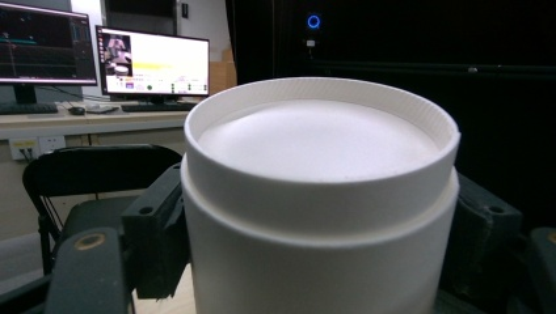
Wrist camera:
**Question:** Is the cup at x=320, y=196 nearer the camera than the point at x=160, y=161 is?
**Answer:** yes

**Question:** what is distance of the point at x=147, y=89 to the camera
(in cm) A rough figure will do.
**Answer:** 167 centimeters

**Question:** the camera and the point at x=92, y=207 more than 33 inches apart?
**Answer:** yes

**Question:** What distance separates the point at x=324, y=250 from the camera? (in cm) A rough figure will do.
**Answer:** 5 centimeters

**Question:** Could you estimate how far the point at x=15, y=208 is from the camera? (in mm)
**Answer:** 1166 millimeters

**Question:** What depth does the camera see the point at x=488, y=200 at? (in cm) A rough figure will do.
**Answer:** 7 centimeters

